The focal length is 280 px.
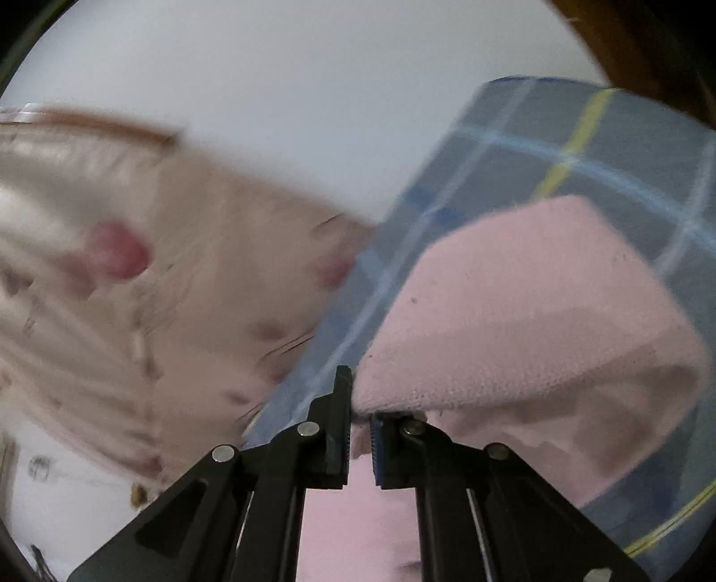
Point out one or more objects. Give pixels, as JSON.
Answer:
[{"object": "sleeve cuff", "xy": [514, 322]}]

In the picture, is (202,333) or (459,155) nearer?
(459,155)

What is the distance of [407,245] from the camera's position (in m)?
0.29

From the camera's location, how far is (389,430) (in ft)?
0.26

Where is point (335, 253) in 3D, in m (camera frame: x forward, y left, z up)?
(0.383, 0.030, 0.069)

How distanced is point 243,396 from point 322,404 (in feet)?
1.91

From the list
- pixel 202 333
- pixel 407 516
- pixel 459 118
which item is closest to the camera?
pixel 407 516

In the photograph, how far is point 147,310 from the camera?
1.119 feet

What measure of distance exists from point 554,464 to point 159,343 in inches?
22.72

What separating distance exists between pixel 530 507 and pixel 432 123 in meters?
0.37

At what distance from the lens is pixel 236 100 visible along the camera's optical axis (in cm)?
23.1

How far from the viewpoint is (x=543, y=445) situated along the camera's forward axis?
0.10 metres

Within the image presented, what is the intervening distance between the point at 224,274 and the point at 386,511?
0.35 metres

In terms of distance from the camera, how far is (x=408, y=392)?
0.09m

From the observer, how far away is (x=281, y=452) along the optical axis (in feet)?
0.21

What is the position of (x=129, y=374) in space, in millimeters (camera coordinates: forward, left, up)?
(475, 546, -174)

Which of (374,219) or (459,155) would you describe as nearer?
(459,155)

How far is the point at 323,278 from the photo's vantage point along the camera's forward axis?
406 mm
